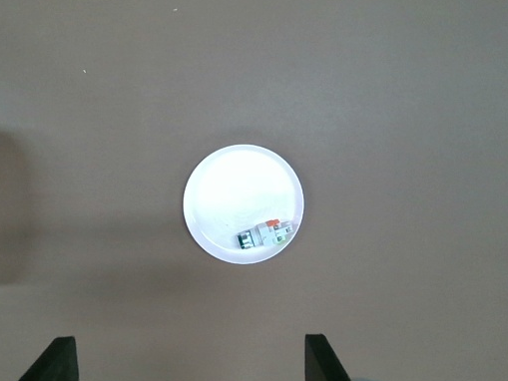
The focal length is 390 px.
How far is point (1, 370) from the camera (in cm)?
65.2
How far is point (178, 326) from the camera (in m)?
0.635
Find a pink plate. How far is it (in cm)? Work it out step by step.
Location: (230, 185)
Edge pixels: (183, 204), (303, 204)
Size in pixels = 303 - 183 = 120 px
Physical size ≈ 18.6 cm
Distance = focal length × physical size / size in pixels = 390 × 18.6 / 120 = 60.5 cm
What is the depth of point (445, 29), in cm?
56.9
